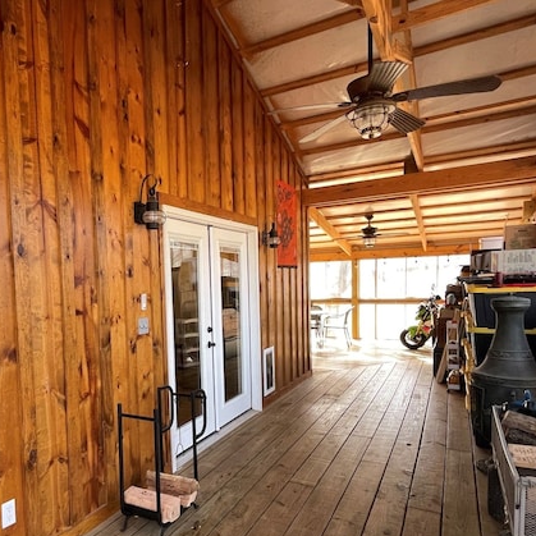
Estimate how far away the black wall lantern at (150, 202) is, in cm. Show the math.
Edges: (147, 174), (149, 229)
Real span ~ 39.4 cm
Apparent span = sqrt((149 - 147)**2 + (229 - 174)**2) = 55 px
Focal length ~ 390 px
Depth = focal length * real span / apparent span = 390 * 39.4 / 55 = 279.4 cm
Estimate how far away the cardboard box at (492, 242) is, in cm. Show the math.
Edges: (478, 242), (504, 242)
Real span ~ 32.9 cm
Apparent span = 504 - 478 = 26 px
Depth = focal length * real span / apparent span = 390 * 32.9 / 26 = 493.5 cm
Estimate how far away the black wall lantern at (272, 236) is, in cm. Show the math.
Edges: (272, 221), (272, 248)
Real span ~ 33.1 cm
Apparent span = 248 - 221 = 27 px
Depth = focal length * real span / apparent span = 390 * 33.1 / 27 = 478.1 cm
